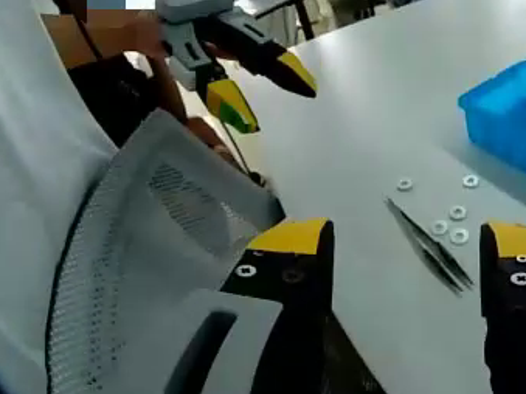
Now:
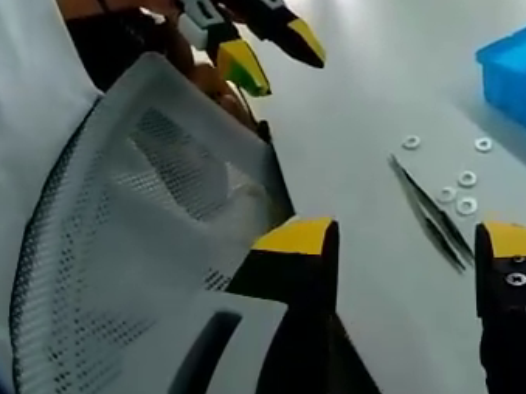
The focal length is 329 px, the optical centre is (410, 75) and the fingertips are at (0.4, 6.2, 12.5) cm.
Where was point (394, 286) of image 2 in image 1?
[399, 310]
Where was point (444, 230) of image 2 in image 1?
[440, 259]
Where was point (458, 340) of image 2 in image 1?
[460, 352]
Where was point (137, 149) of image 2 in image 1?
[152, 198]
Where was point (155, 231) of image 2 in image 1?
[174, 271]
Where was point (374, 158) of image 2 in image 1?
[371, 199]
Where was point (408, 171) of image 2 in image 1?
[403, 209]
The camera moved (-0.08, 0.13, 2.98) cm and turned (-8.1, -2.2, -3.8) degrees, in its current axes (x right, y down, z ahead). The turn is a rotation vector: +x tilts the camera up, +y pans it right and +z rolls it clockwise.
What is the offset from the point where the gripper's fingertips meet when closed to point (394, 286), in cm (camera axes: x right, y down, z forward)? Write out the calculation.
Match in image 1: (399, 310)
Lens distortion: too large to triangulate
Estimated depth ≈ 18.1 cm
Right of the camera ≈ -1.0 cm
Down from the camera ≈ 13.6 cm
Offset = (right, down, depth) - fingertips = (-1.0, 13.6, 18.1) - (0.4, 6.2, 12.5) = (-1.4, 7.4, 5.6) cm
Between the fingers? no
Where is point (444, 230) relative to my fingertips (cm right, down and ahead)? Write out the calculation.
Match in image 1: (440, 259)
Lens distortion: too large to triangulate
Estimated depth ≈ 21.2 cm
Right of the camera ≈ 2.4 cm
Down from the camera ≈ 10.9 cm
Offset = (right, down, depth) - fingertips = (2.4, 10.9, 21.2) - (0.4, 6.2, 12.5) = (2.0, 4.7, 8.7) cm
Between the fingers? no
